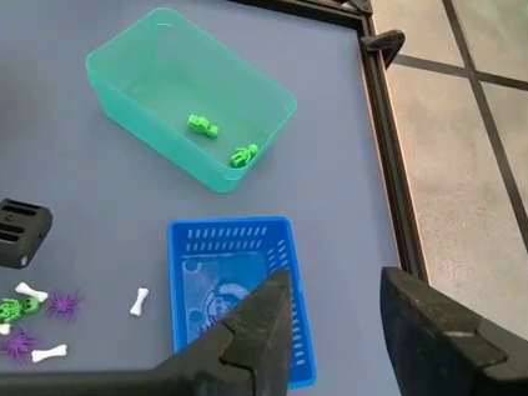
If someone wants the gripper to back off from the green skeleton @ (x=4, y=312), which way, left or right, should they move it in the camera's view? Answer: Right.
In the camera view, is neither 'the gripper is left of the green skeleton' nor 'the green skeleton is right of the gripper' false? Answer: No.
